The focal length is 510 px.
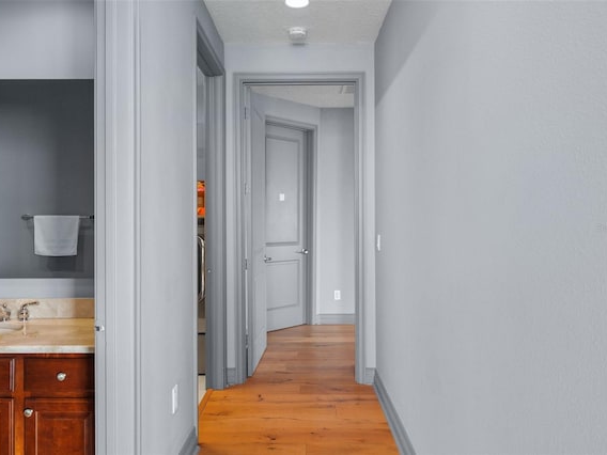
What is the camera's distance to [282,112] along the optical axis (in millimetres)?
5165

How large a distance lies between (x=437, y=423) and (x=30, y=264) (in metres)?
2.08

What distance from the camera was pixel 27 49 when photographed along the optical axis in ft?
7.41

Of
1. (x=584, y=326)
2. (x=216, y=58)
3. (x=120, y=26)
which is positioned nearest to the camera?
(x=584, y=326)

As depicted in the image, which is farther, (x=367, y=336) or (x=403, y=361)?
(x=367, y=336)

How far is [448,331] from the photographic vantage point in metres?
1.87

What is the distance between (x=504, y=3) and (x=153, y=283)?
5.13ft

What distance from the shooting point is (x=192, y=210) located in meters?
2.80

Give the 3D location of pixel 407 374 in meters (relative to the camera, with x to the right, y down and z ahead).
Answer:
(0.53, 0.74, 2.60)

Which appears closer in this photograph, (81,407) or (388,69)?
(81,407)

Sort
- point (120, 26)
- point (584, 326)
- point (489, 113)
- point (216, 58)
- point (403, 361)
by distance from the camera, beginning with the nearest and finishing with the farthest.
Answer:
point (584, 326) → point (489, 113) → point (120, 26) → point (403, 361) → point (216, 58)

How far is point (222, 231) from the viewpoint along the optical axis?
12.2 feet

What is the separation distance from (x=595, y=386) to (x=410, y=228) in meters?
1.58

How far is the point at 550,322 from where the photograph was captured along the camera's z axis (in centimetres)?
110

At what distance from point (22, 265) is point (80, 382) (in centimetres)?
101

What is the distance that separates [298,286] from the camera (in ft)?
18.8

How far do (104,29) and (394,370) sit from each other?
2287 mm

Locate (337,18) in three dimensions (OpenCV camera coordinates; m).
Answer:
(0.21, -1.33, 3.25)

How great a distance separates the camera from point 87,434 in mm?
1855

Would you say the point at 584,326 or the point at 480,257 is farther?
the point at 480,257

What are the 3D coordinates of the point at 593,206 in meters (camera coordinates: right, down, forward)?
(0.53, -0.04, 0.94)

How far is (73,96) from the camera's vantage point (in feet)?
8.54

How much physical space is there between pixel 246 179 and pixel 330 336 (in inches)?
86.2
